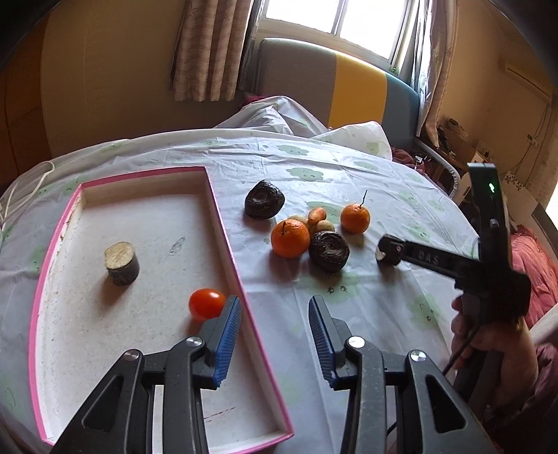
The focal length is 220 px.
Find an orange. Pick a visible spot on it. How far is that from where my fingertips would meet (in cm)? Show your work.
Where the fingertips would meet: at (274, 299), depth: about 13.1 cm
Orange: at (289, 235), depth: about 20.3 cm
Ahead = object depth - fingertip depth = 20.3 - 13.1 = 7.2 cm
Right of the fingertips: about 1.5 cm
Down from the fingertips: about -4.3 cm
Distance = sqrt(ahead^2 + right^2 + down^2) = sqrt(7.2^2 + 1.5^2 + (-4.3)^2) = 8.5 cm
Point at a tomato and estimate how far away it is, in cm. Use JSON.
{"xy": [206, 303], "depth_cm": 14.2}
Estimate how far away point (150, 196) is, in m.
0.24
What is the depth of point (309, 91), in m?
0.86
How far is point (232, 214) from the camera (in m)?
0.25
